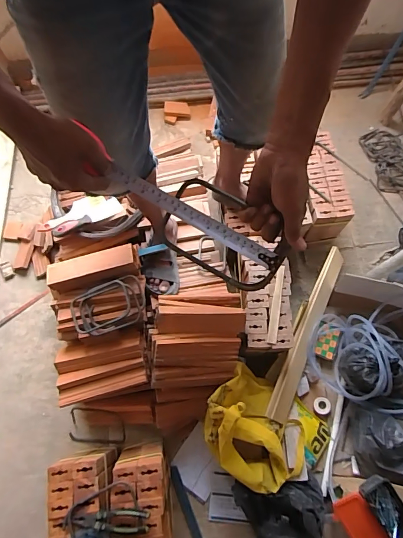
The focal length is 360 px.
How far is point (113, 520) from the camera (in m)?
0.861
